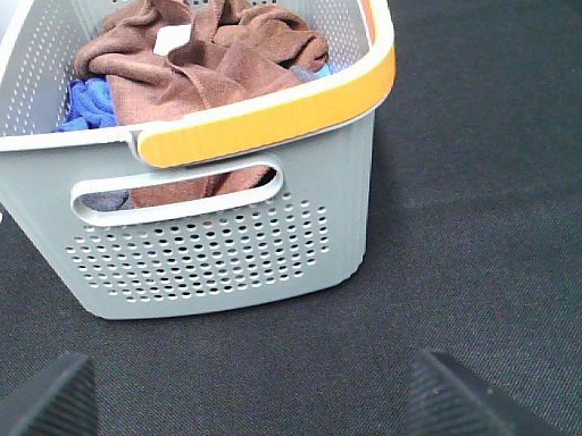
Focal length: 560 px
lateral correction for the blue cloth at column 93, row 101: 132 mm to the left
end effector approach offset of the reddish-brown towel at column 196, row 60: 423 mm
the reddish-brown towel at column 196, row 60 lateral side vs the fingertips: left
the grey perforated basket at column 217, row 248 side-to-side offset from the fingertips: 18 mm to the left
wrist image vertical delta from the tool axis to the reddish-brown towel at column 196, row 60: 49 mm up
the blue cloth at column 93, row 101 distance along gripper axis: 410 mm
